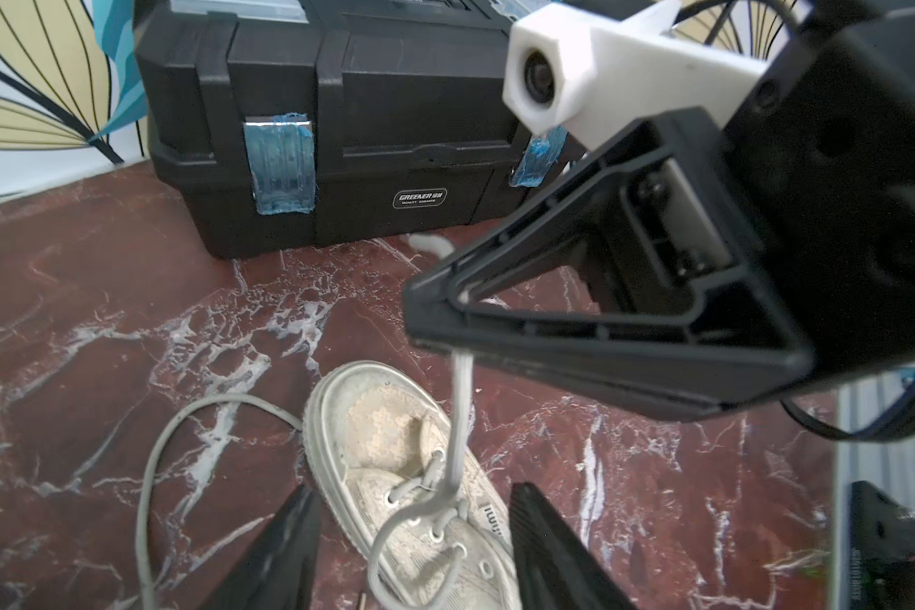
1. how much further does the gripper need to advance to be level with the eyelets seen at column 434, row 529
Roughly 61 millimeters.
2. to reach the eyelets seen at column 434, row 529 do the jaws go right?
Yes.
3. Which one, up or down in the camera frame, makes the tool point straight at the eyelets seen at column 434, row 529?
Down.
